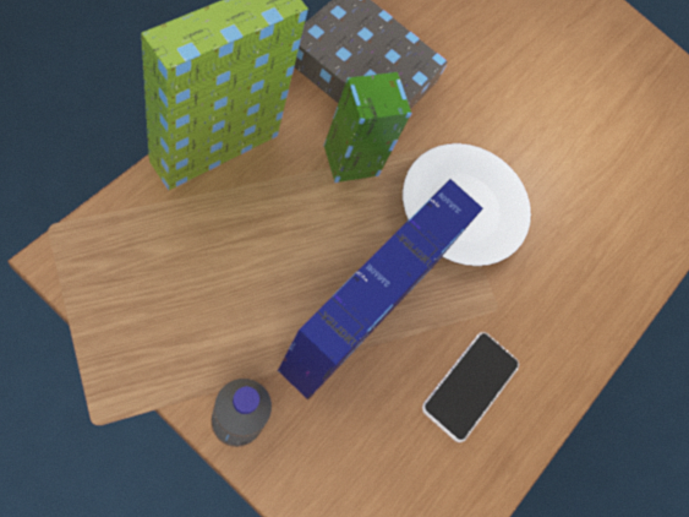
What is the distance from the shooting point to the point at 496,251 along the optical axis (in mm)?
1170

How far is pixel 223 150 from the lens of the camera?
1.108 m

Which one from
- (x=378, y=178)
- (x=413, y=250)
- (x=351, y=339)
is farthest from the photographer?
(x=378, y=178)

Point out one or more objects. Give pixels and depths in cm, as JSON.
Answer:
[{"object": "box", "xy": [377, 288], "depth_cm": 90.1}, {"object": "phone", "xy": [470, 387], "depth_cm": 108.7}, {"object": "bottle", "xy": [240, 412], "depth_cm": 88.4}, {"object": "plate", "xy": [486, 188], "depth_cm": 122.3}]

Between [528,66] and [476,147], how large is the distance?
0.226m

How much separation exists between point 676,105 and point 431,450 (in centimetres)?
80.4

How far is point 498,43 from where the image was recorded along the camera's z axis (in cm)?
134.8

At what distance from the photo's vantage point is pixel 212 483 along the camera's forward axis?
1635 mm

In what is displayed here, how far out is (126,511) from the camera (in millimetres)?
1580

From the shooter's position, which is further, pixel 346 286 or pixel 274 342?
pixel 274 342

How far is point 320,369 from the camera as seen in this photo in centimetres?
90.9

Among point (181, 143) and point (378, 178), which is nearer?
point (181, 143)

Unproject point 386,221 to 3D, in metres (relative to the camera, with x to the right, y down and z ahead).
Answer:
(0.064, -0.058, 1.167)

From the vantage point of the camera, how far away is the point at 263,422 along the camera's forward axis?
3.008 ft

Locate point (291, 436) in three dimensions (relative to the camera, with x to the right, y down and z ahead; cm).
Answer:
(-7.1, 23.9, 101.8)

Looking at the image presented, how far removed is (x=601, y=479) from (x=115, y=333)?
1296 millimetres

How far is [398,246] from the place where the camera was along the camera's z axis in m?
0.927

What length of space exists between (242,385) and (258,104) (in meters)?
0.390
